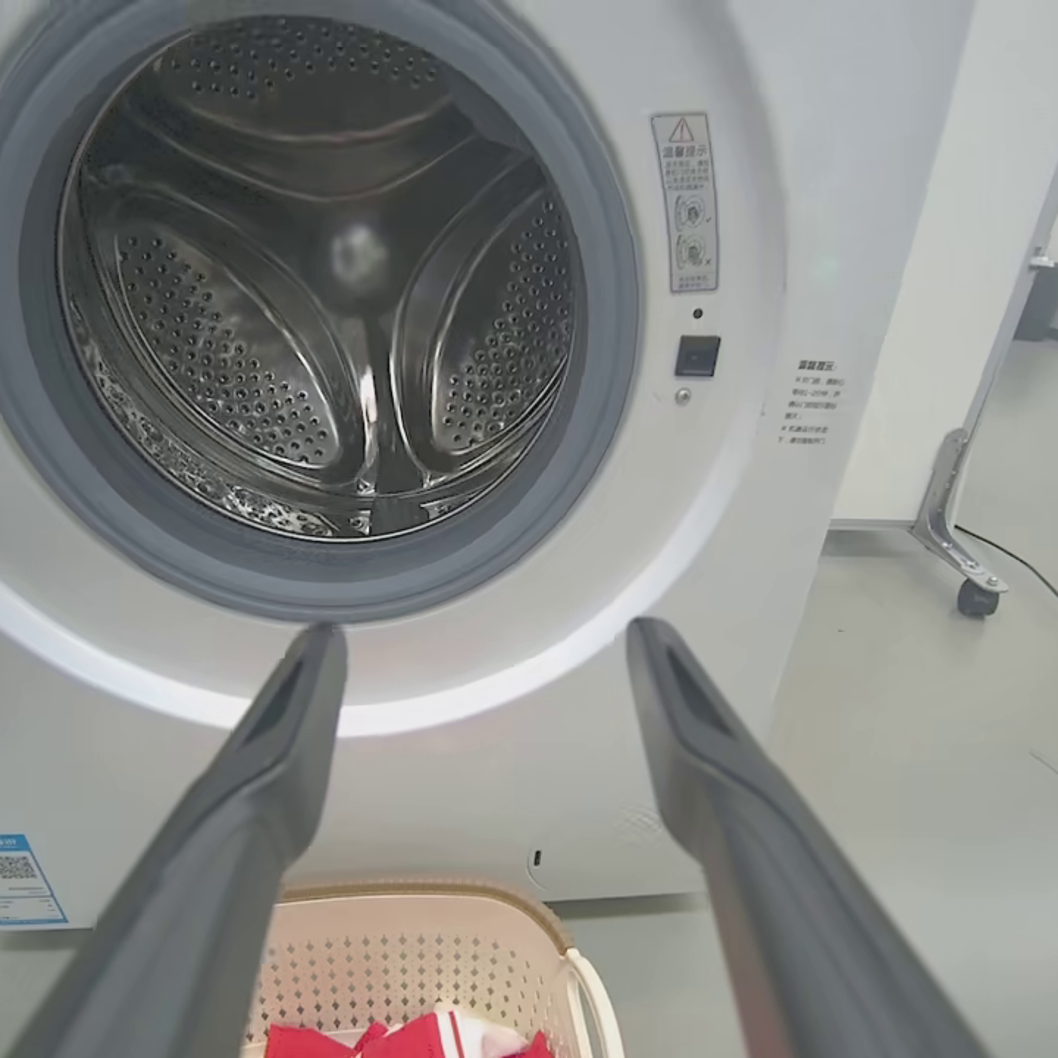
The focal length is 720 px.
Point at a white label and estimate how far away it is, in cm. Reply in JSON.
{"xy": [685, 156], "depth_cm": 30.8}
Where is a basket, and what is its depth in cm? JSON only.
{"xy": [385, 949], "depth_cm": 47.0}
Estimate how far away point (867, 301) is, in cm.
33.6
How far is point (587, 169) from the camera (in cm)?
31.1
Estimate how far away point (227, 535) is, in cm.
41.0
